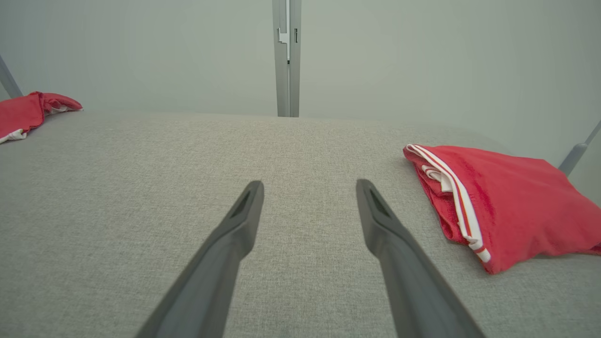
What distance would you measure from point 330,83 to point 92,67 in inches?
28.79

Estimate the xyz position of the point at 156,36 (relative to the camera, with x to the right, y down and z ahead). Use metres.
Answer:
(-0.407, -0.376, 0.639)

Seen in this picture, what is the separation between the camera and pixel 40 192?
24.8 centimetres

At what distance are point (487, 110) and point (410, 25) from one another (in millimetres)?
352

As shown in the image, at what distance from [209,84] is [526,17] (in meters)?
0.86

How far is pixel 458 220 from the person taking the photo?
0.737 ft

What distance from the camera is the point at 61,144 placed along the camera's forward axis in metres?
0.33

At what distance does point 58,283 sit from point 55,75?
2.891 ft

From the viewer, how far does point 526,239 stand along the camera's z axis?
7.89 inches

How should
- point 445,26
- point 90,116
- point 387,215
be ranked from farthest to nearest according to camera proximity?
point 445,26 → point 90,116 → point 387,215

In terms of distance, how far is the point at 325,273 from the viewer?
0.19m

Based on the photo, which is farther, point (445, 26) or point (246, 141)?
point (445, 26)

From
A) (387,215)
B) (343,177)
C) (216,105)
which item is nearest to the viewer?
(387,215)

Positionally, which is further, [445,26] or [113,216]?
[445,26]

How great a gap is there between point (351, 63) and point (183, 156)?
1.742 feet

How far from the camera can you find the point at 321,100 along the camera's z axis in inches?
28.36

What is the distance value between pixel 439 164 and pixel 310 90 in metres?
0.52

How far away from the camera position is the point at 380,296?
0.18m

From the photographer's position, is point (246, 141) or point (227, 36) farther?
point (227, 36)

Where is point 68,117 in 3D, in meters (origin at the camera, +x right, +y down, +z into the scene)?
(-0.445, -0.099, 0.425)

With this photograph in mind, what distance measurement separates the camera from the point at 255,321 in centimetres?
16.3

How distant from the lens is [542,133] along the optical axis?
0.71 metres

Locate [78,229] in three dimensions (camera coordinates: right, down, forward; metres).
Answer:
(-0.211, 0.058, 0.212)
